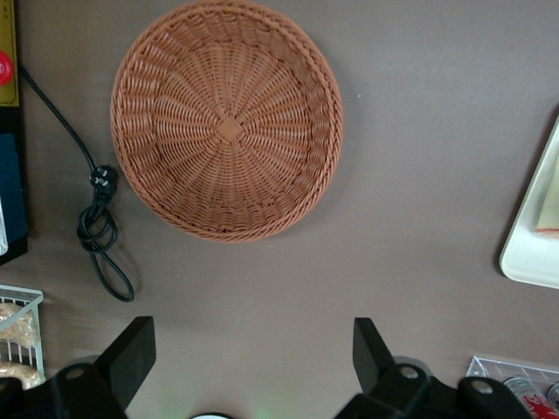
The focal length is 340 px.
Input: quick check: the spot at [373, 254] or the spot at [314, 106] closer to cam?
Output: The spot at [314, 106] is closer to the camera.
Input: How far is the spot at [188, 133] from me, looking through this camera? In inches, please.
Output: Close to 18.3 inches.
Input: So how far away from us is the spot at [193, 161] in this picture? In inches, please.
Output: About 18.7 inches from the camera.
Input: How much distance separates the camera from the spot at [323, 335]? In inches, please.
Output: Approximately 21.9 inches.
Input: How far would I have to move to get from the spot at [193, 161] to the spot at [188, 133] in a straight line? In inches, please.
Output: Estimated: 1.5 inches.
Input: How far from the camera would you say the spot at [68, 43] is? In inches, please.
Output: The depth is 17.8 inches.
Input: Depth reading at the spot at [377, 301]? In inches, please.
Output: Roughly 20.9 inches from the viewpoint.
